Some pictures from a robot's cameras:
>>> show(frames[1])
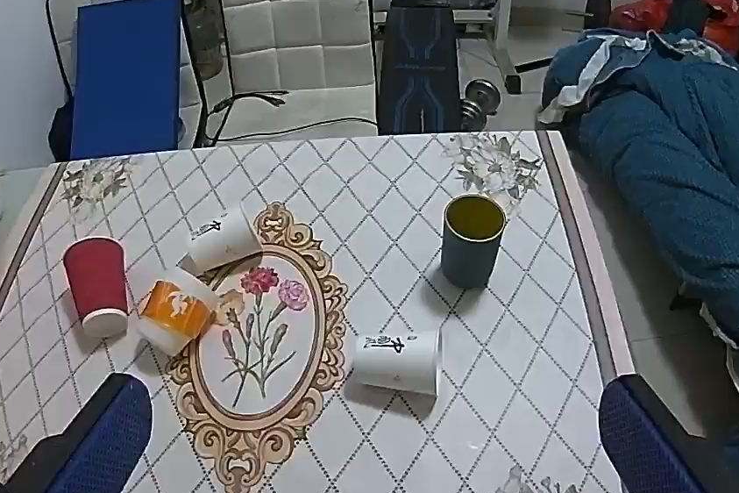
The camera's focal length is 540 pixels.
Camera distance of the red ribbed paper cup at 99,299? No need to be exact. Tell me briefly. The red ribbed paper cup at 99,299 sits about 60cm away.
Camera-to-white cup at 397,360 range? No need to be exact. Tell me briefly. That's 54cm.
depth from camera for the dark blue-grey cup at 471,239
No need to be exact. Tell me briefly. Its depth is about 59cm.
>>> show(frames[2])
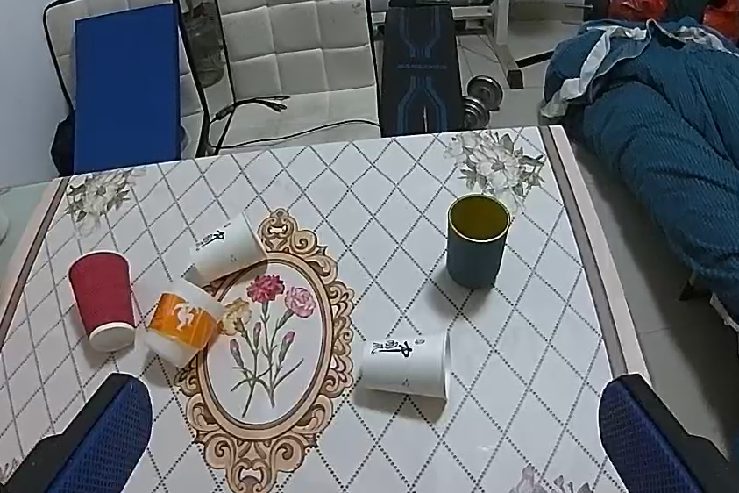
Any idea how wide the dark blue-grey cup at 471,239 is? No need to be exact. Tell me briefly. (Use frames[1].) Looks like 7cm.
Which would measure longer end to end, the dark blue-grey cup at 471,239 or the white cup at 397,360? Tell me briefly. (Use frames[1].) In real life, the dark blue-grey cup.
